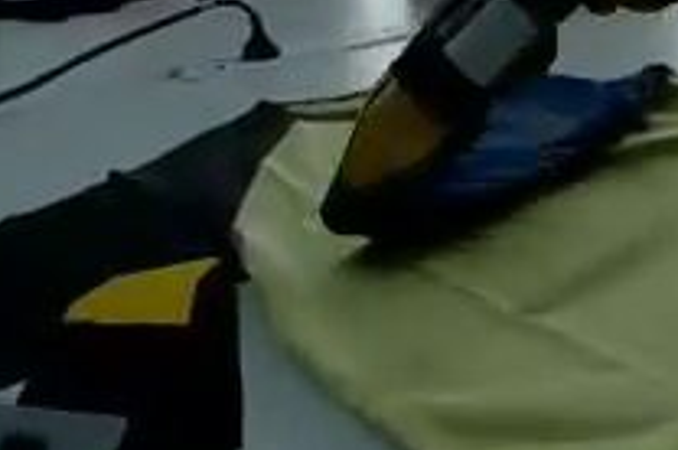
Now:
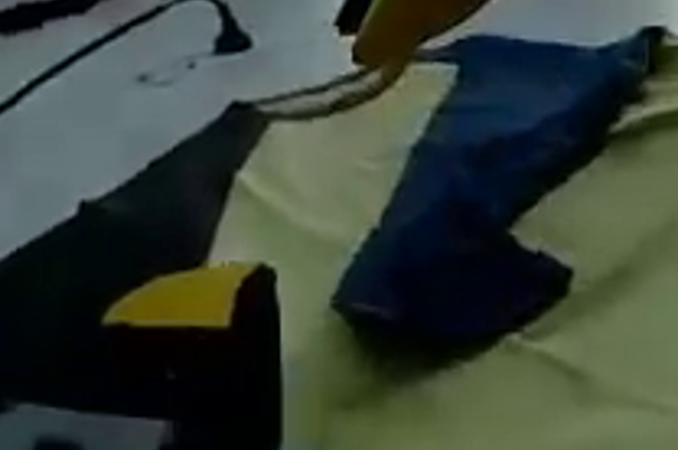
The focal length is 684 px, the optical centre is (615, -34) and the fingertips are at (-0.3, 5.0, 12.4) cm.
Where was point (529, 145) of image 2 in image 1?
[535, 156]
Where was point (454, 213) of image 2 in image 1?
[463, 203]
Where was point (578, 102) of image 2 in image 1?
[583, 125]
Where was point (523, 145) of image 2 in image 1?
[529, 156]
